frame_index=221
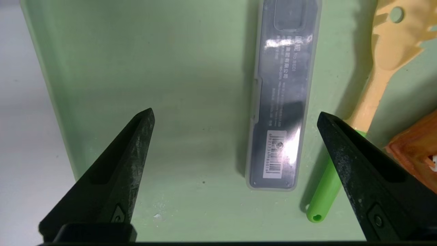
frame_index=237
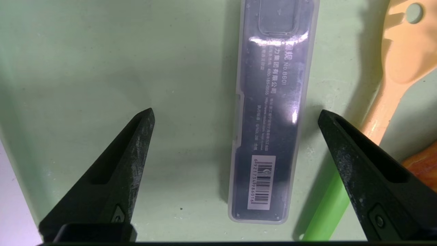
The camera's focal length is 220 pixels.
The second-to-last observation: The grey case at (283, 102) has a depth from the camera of 5.5 in.
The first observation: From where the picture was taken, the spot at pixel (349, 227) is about 7.0 in away.
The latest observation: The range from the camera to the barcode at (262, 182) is 4.9 in.
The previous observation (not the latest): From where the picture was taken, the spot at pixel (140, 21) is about 5.6 in away.
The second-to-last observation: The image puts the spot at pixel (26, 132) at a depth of 6.4 in.
